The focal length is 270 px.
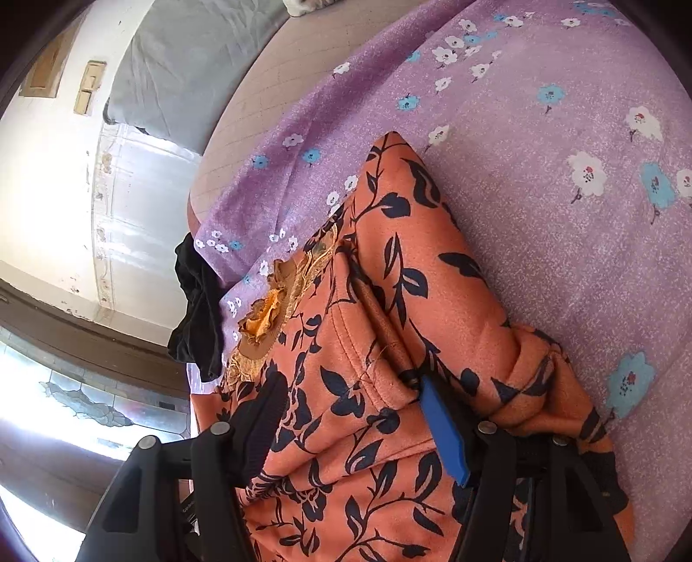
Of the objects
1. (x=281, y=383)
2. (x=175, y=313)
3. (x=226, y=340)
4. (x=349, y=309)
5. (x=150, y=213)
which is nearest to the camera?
(x=281, y=383)

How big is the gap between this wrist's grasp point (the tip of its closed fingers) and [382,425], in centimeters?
2.9

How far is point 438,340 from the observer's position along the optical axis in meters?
0.101

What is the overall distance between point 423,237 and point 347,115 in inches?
9.88

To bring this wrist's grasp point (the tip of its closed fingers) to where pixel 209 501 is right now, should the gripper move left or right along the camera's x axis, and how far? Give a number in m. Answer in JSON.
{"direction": "left", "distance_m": 0.035}

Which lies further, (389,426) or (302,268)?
(302,268)

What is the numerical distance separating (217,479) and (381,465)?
0.097 meters

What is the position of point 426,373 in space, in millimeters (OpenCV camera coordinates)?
(32, 29, 105)

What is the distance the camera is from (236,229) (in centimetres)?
41.5

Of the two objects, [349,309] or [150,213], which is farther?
[150,213]

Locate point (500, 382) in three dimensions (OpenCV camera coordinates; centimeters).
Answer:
(5.0, 2.6, 7.6)

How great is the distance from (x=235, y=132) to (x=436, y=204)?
0.372 meters

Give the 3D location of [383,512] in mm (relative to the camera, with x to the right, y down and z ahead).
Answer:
(17, 104, 103)

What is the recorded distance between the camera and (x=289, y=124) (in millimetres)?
278

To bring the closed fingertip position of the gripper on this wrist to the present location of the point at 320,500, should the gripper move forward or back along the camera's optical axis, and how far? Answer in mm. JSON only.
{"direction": "forward", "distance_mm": 21}

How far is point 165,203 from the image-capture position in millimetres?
1394

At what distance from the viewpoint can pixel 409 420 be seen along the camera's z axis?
11.3cm

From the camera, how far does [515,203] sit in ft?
0.365

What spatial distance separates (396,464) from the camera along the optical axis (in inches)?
4.58

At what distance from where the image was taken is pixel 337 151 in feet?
0.917

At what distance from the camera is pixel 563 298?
0.084 meters

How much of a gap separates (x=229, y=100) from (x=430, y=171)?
17.65 inches

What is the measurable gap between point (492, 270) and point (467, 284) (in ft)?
0.102

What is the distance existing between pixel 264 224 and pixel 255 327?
0.179 meters

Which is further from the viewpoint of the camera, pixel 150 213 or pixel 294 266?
pixel 150 213

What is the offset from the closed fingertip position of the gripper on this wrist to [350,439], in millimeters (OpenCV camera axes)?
(-1, 39, 7)

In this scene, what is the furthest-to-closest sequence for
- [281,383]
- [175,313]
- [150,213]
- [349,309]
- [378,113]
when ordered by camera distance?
1. [150,213]
2. [175,313]
3. [378,113]
4. [349,309]
5. [281,383]
